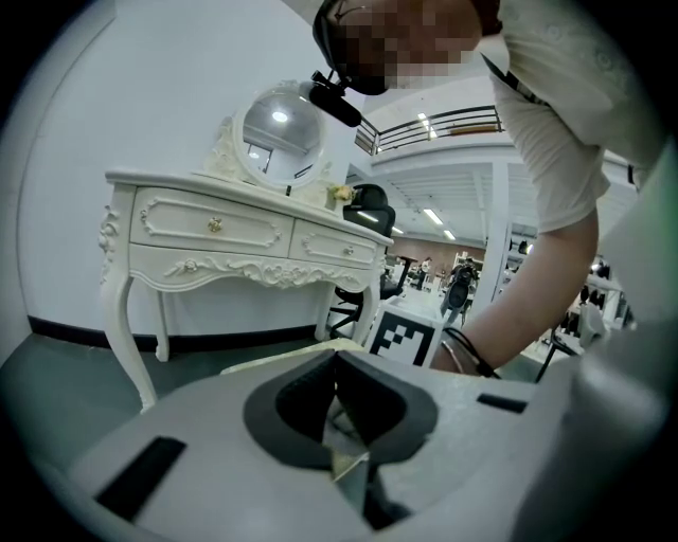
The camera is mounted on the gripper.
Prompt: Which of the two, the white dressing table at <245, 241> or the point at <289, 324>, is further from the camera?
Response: The farther one is the point at <289, 324>.

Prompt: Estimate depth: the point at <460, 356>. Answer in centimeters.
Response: It's 13.5 centimeters away.

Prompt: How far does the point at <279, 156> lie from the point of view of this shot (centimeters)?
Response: I'd say 71.1 centimeters.

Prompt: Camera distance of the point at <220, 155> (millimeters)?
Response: 512 millimeters.

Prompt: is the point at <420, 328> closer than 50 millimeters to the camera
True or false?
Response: false

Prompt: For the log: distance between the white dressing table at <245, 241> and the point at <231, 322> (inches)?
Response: I get 24.9 inches.

